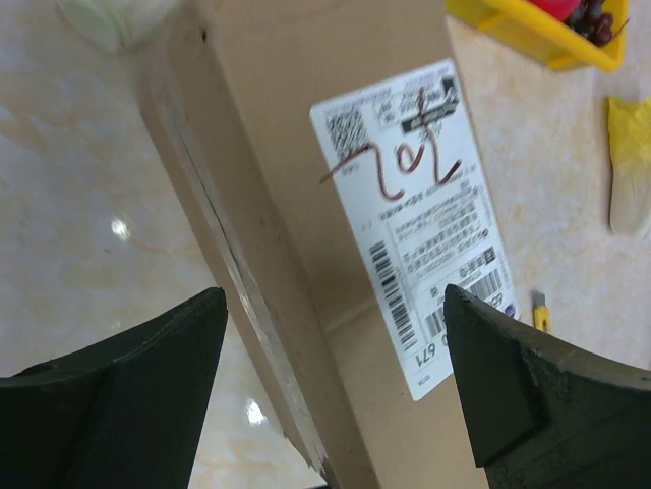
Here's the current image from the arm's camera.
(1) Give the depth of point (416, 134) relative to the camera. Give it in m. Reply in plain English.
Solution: The distance from the camera to point (416, 134) is 0.162 meters.
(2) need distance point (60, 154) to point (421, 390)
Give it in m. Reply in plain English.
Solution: The distance of point (60, 154) from point (421, 390) is about 0.240 meters.
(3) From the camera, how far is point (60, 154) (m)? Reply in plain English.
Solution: The distance between the lens and point (60, 154) is 0.234 meters.
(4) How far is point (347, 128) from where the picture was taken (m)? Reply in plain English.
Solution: The distance between the lens and point (347, 128) is 0.146 meters.
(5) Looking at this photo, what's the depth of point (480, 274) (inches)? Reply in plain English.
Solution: Measured from the camera, point (480, 274) is 7.3 inches away.
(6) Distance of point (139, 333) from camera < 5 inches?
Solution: Yes.
